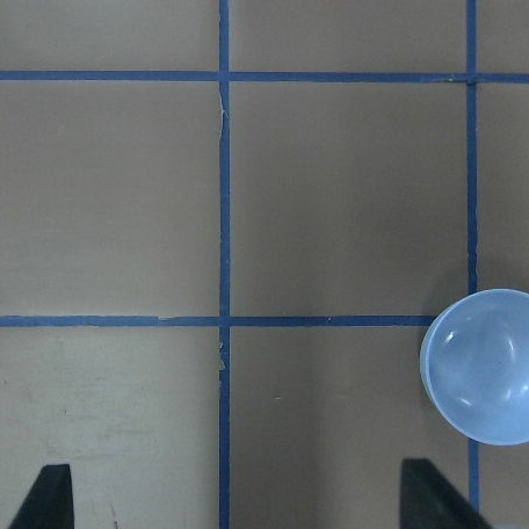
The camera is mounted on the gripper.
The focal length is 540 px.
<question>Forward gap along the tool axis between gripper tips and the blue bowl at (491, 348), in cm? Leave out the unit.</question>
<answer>35.4</answer>
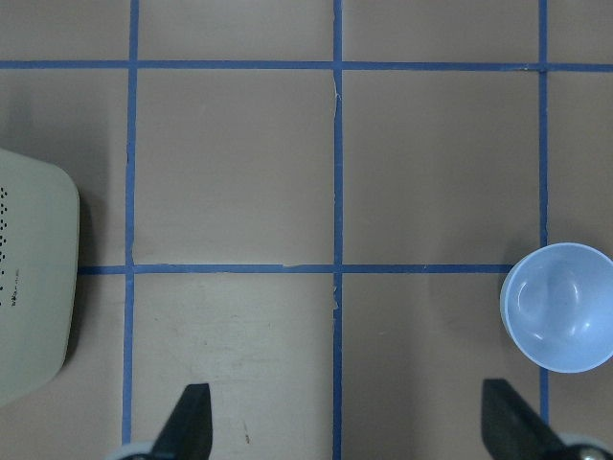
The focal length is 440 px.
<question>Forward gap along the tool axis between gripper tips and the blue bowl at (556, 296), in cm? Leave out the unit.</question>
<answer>35.1</answer>
